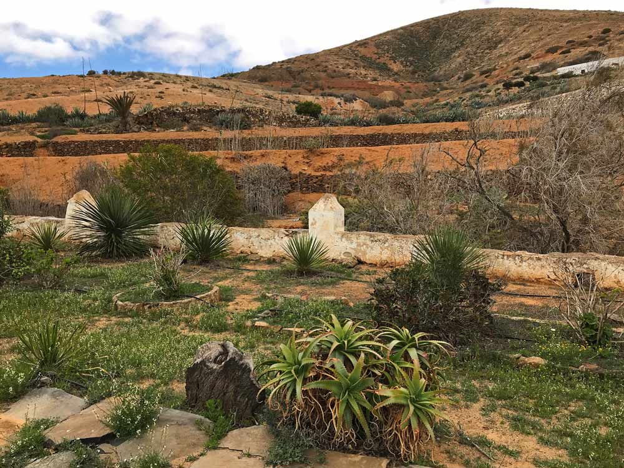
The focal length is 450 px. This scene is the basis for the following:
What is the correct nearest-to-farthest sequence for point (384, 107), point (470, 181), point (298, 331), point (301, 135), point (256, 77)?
point (298, 331) < point (470, 181) < point (301, 135) < point (384, 107) < point (256, 77)

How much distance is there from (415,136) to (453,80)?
125ft

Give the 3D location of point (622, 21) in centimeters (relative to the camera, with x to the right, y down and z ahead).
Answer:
(3492, -2390, 5081)

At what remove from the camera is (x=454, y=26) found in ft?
236

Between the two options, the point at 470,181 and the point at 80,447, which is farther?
the point at 470,181

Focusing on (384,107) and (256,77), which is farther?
(256,77)

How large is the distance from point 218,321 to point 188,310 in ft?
2.51

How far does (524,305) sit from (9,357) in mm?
6677

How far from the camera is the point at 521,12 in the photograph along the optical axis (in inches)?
2628

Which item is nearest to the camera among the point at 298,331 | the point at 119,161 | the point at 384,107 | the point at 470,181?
the point at 298,331

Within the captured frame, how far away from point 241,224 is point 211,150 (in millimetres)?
9142

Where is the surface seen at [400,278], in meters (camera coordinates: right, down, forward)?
(1.06, 0.53, 5.41)

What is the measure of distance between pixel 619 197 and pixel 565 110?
79.8 inches

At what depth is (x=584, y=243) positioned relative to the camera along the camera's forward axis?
8.80m

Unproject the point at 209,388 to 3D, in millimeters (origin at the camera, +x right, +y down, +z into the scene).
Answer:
(-771, 1167, 3414)

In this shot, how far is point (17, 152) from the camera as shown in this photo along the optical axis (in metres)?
23.2

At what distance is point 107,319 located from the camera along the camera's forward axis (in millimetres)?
5977

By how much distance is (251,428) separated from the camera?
3.14 m

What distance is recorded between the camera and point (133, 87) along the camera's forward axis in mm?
40906

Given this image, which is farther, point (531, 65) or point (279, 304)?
point (531, 65)

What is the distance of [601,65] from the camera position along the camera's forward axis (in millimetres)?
9844

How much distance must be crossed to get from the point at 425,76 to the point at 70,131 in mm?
50671

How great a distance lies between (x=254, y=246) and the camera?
10117 mm
